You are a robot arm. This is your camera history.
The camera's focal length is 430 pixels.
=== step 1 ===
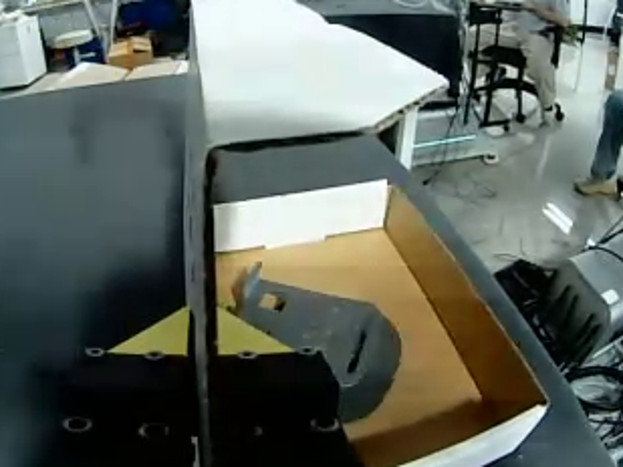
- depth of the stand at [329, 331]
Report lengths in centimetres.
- Roughly 20.3 centimeters.
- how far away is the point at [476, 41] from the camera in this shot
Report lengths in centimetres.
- Roughly 203.0 centimeters.
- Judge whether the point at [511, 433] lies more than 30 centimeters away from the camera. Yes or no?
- No.
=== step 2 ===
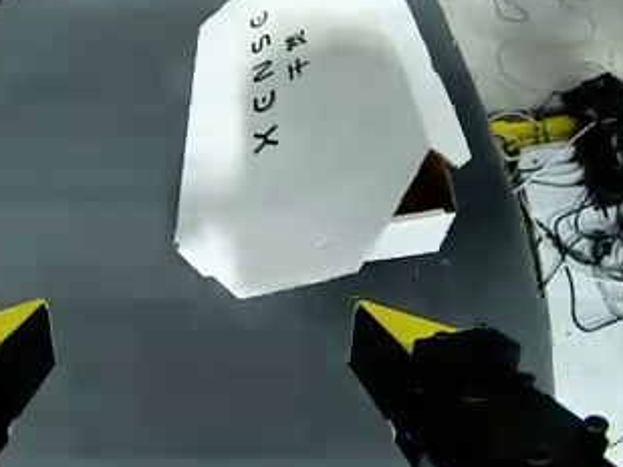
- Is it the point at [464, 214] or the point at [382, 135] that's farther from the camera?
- The point at [464, 214].
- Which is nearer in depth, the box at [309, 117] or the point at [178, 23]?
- The box at [309, 117].
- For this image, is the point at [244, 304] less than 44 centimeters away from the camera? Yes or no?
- Yes.
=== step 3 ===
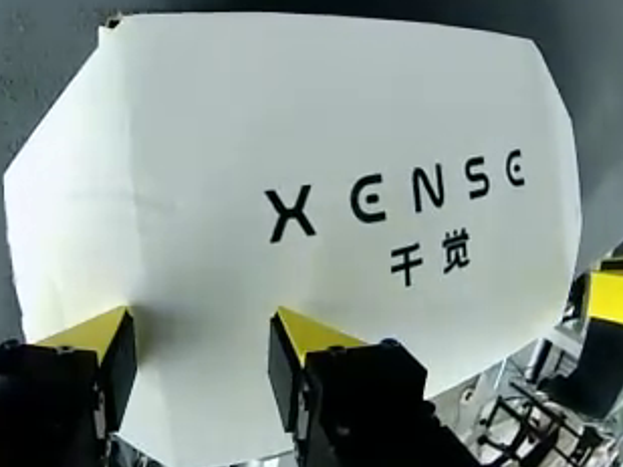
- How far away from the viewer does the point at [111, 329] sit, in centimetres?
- Roughly 9.1 centimeters.
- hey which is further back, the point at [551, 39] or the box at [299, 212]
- The point at [551, 39].
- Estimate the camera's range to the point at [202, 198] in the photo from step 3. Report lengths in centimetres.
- Roughly 10.4 centimeters.
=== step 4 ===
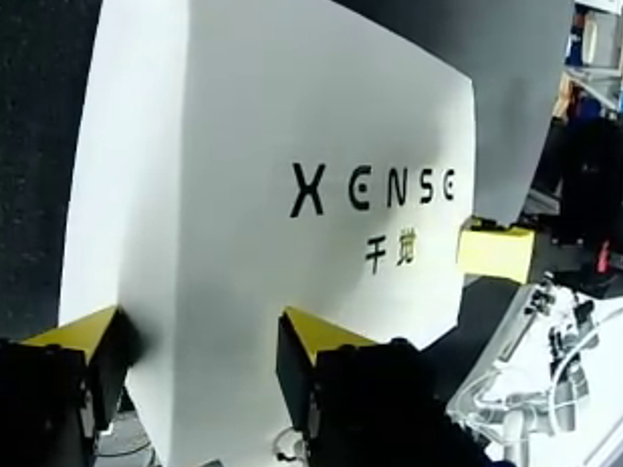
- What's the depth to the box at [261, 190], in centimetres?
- Roughly 11.2 centimeters.
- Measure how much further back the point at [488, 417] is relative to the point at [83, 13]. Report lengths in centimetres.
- Roughly 168.3 centimeters.
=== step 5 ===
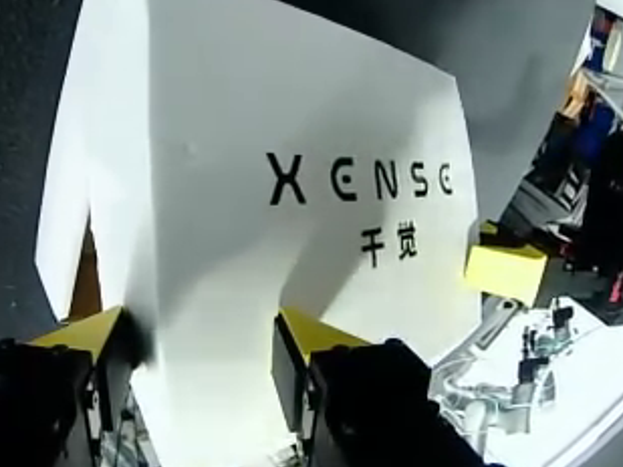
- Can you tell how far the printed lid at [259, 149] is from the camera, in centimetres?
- Roughly 12.5 centimeters.
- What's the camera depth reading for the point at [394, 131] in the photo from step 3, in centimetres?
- Roughly 13.0 centimeters.
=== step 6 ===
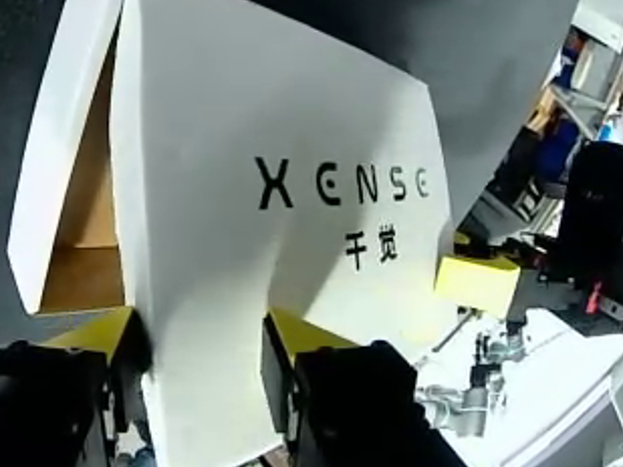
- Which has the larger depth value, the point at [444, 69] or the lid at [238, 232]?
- The point at [444, 69].
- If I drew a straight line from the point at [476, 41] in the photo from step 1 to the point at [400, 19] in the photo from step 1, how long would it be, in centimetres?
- Roughly 106.7 centimeters.
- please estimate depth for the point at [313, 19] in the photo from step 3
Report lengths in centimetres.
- Roughly 11.2 centimeters.
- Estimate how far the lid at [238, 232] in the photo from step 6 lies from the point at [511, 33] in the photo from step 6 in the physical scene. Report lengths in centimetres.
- Roughly 40.5 centimeters.
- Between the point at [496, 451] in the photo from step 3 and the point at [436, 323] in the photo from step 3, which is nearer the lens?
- The point at [436, 323] in the photo from step 3.
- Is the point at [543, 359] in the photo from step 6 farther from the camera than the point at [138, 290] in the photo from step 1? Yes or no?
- Yes.
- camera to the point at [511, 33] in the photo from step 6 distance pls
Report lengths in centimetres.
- Roughly 38.4 centimeters.
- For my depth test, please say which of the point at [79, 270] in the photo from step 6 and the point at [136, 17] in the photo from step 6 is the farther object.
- The point at [79, 270] in the photo from step 6.
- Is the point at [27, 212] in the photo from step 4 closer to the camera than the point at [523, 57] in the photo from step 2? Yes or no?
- Yes.
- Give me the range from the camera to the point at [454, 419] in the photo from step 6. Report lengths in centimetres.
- Roughly 132.7 centimeters.
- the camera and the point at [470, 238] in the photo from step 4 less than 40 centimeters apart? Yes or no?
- Yes.
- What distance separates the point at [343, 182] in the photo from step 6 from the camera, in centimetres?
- Roughly 17.3 centimeters.
